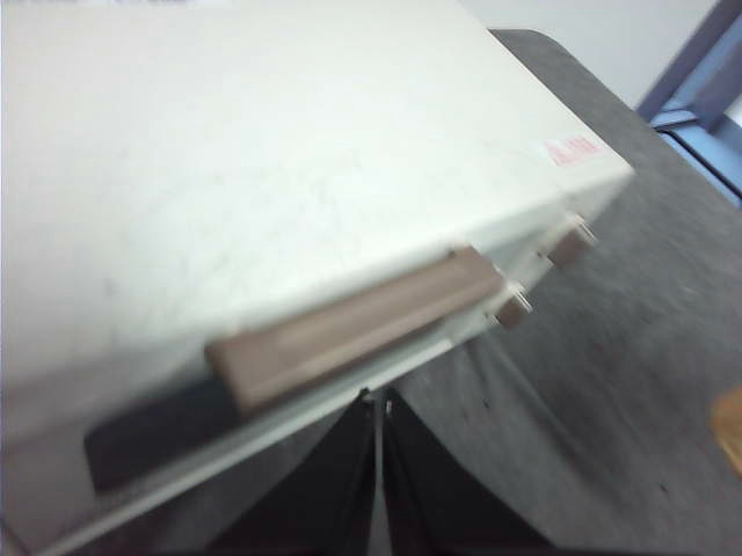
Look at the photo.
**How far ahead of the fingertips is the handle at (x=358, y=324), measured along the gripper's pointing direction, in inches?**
2.7 inches

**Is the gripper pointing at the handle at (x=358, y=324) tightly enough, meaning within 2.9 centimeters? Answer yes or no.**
Yes

